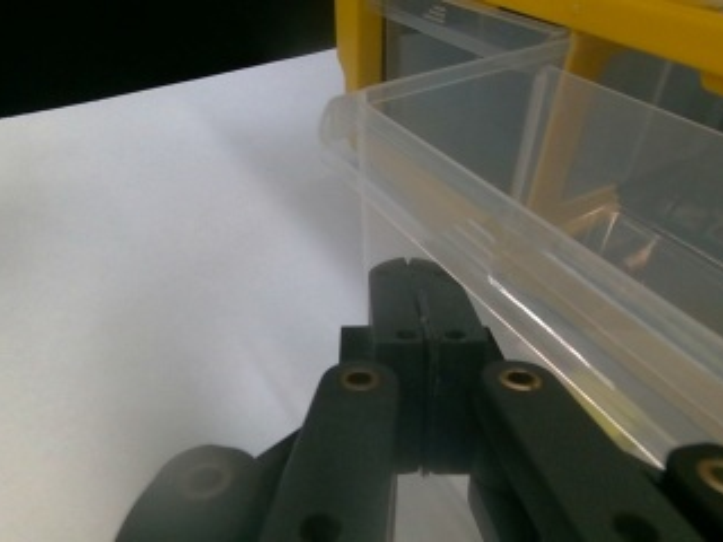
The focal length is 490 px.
### Depth estimate for pixel [136, 143], please.
About 32.2 centimetres

### Depth estimate for pixel [86, 287], please.
About 22.1 centimetres

### Depth estimate for pixel [157, 263], please.
About 23.2 centimetres

